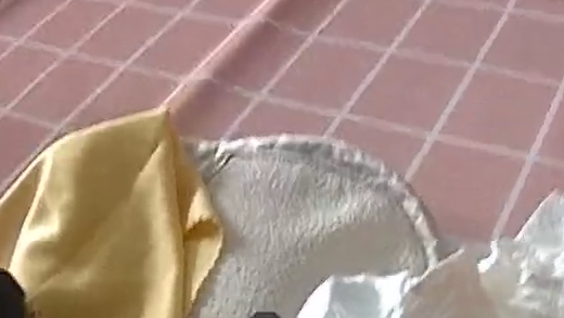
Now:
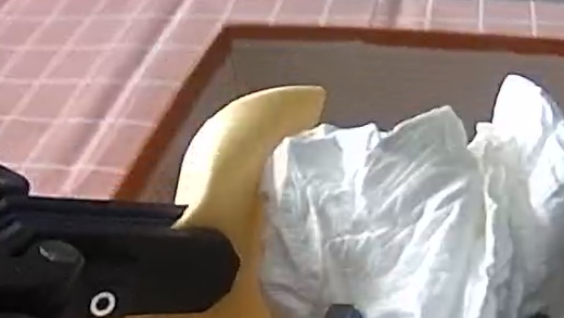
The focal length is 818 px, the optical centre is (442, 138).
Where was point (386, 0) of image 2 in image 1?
out of view
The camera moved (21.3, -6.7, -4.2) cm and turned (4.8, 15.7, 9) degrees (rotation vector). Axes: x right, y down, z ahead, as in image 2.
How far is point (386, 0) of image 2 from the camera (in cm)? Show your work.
Match in image 1: out of view, so can't triangulate
Depth by eye ≈ 61.0 cm
